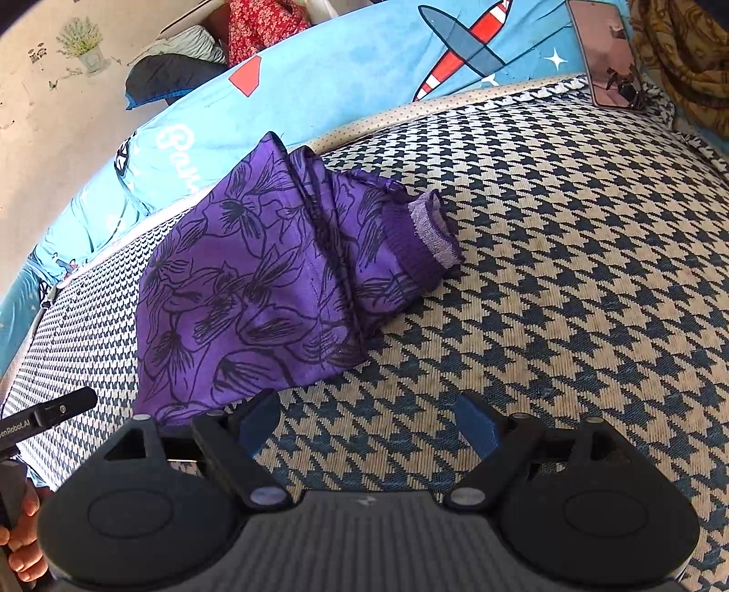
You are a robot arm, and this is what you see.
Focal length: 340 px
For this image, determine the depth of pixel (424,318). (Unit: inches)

About 8.3in

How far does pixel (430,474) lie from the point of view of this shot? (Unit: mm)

About 154mm

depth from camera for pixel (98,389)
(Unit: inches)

About 13.6in

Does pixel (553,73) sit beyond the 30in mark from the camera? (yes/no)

No

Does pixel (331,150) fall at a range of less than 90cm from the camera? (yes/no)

Yes

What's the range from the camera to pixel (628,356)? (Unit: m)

About 0.138m

